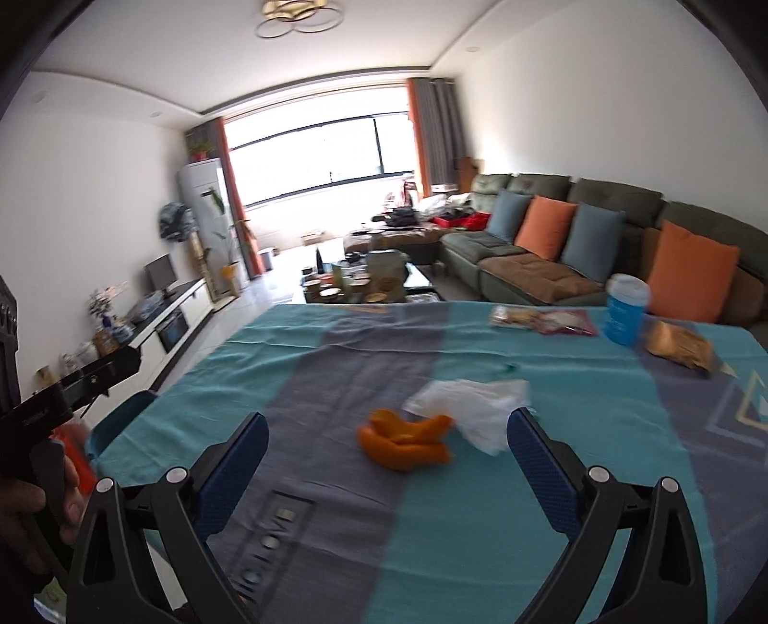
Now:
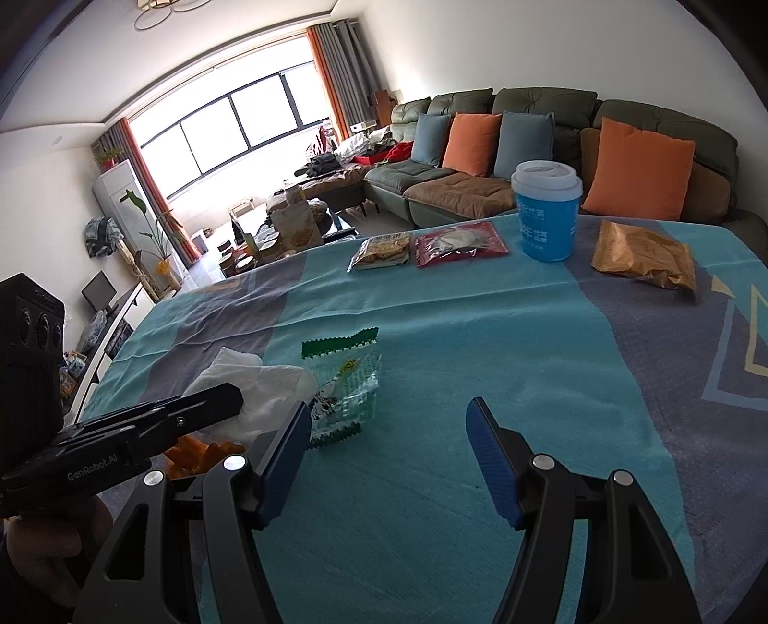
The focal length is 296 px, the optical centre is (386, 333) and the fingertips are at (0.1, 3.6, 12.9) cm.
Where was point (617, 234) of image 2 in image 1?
[664, 331]
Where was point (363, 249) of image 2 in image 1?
[501, 312]
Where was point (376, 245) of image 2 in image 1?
[509, 311]
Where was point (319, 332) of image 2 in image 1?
[479, 362]
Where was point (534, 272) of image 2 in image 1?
[612, 349]
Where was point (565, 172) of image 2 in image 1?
[642, 286]
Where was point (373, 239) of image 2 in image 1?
[505, 306]
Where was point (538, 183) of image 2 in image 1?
[625, 291]
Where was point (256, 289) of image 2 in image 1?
[406, 320]
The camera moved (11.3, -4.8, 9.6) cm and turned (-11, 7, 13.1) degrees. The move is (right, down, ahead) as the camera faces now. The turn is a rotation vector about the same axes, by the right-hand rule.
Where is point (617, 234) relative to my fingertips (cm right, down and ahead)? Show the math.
Same point in image 1: (664, 331)
Lens distortion: too large to triangulate
Depth by eye ≈ 20.1 cm
Right of the camera ≈ 21.5 cm
Down from the camera ≈ -9.2 cm
From the fingertips = (right, down, depth) - fingertips = (21.5, -9.2, 20.1) - (0.1, 3.6, 12.9) = (21.4, -12.8, 7.2) cm
Between the fingers? no
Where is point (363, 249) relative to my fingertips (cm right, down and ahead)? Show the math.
Same point in image 1: (501, 312)
Lens distortion: too large to triangulate
Depth by eye ≈ 29.5 cm
Right of the camera ≈ -2.4 cm
Down from the camera ≈ -8.7 cm
From the fingertips = (right, down, depth) - fingertips = (-2.4, -8.7, 29.5) - (0.1, 3.6, 12.9) = (-2.5, -12.3, 16.6) cm
Between the fingers? no
